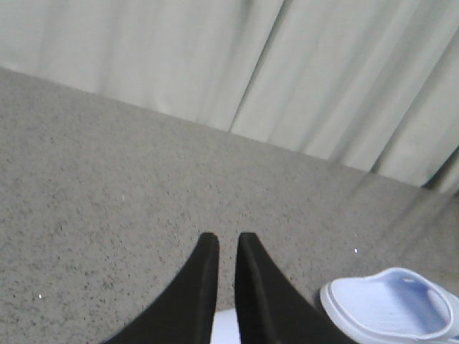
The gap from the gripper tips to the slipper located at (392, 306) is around 39 centimetres.
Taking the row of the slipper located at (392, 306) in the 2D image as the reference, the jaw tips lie above it.
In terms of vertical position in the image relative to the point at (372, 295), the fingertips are further up.
